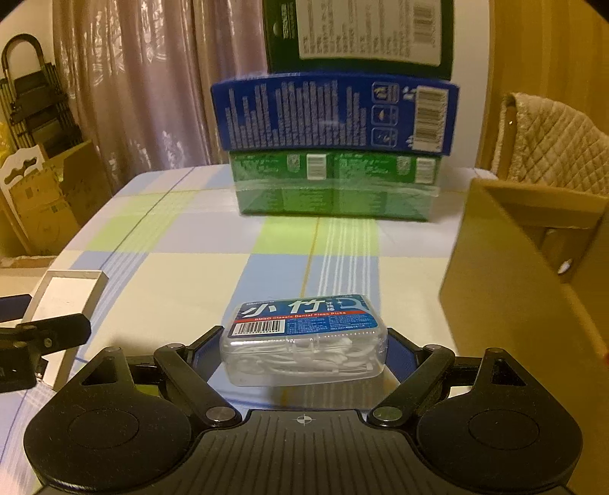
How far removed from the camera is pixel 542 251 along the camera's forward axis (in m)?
0.207

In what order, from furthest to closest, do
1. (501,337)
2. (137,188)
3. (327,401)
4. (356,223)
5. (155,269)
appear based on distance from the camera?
1. (137,188)
2. (356,223)
3. (155,269)
4. (327,401)
5. (501,337)

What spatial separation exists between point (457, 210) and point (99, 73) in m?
1.757

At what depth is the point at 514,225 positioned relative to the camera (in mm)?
130

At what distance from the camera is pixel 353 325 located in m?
0.122

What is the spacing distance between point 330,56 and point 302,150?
117mm

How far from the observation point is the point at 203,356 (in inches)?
4.10

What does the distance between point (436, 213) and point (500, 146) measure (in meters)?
0.263

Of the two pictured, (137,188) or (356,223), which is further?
(137,188)

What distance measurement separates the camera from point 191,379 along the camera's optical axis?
7.1 cm

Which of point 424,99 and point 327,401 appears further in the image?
point 424,99

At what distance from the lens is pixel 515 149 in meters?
0.392

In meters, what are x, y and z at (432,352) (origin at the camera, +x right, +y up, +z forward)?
(0.045, -0.031, 0.089)

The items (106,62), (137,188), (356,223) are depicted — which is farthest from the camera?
(106,62)

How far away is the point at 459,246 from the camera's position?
0.678 ft

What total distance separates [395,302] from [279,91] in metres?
0.251

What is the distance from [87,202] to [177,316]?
97.5cm

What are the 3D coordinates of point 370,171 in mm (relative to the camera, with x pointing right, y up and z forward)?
(78, 109, 316)

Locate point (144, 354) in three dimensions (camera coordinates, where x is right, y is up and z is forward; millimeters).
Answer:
(-150, -85, 227)

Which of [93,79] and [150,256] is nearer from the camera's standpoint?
[150,256]

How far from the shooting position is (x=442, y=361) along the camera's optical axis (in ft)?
0.261

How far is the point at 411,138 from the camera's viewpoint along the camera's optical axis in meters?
0.283

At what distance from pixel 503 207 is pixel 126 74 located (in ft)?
5.410
